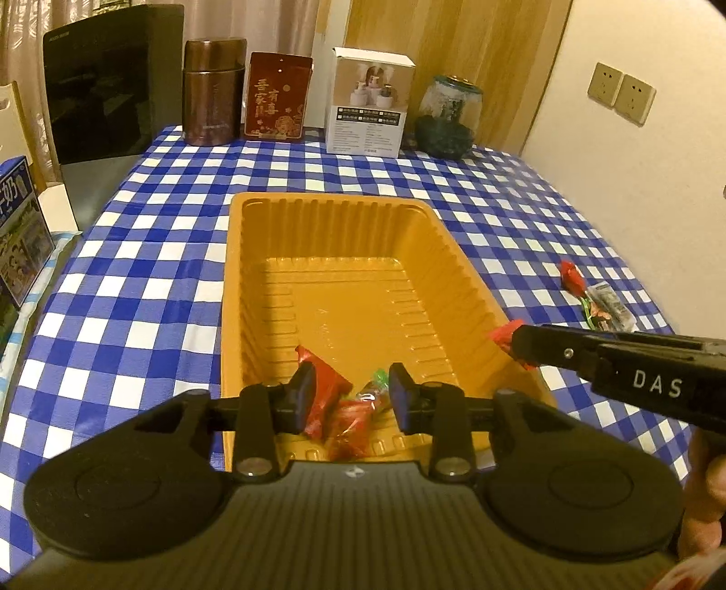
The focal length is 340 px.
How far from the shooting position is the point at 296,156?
1.765ft

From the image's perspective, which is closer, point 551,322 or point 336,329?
point 336,329

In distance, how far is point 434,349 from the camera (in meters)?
0.302

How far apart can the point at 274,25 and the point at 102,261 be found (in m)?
1.303

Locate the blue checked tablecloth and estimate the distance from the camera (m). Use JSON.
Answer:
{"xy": [150, 282], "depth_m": 0.292}

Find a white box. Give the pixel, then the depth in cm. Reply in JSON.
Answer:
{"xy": [367, 102], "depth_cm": 51.0}

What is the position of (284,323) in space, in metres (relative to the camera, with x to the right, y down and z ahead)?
(-0.061, 0.032, 0.293)

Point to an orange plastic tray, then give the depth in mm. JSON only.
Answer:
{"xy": [327, 213], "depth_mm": 339}

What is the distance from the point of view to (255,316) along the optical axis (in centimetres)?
25.5

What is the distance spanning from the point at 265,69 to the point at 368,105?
187mm

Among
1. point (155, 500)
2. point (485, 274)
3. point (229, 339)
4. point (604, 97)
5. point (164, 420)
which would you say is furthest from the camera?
point (604, 97)

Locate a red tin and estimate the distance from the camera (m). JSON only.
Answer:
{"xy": [277, 97], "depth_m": 0.508}

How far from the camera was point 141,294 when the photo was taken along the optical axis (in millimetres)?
278

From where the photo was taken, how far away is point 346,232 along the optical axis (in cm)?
35.6

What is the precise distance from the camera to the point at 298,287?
0.326 metres

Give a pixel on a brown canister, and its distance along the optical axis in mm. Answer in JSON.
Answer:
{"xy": [210, 91], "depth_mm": 461}

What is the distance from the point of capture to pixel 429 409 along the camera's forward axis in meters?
0.096

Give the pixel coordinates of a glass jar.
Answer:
[447, 118]

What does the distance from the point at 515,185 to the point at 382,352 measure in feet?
1.724

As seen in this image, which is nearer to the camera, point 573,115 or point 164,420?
point 164,420

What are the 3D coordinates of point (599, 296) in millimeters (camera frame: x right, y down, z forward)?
(342, 13, 382)

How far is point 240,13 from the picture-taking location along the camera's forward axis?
3.283 feet

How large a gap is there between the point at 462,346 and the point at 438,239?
0.365 feet
